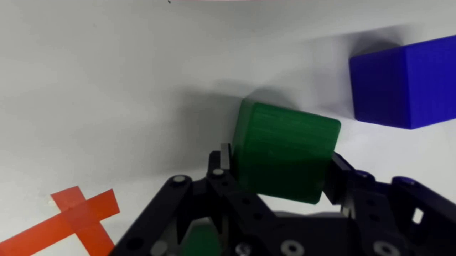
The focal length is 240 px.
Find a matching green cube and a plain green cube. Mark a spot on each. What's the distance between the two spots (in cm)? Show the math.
Matching green cube: pixel (202, 240), depth: about 16.3 cm
Plain green cube: pixel (290, 138), depth: about 13.6 cm
Gap across the image: about 8.7 cm
Depth gap = 16.3 - 13.6 = 2.7 cm
Straight-line distance = sqrt(gap across the image^2 + depth gap^2) = sqrt(8.7^2 + 2.7^2) = 9.1 cm
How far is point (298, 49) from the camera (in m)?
0.178
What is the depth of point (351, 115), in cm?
19.2
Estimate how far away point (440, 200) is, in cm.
10.4
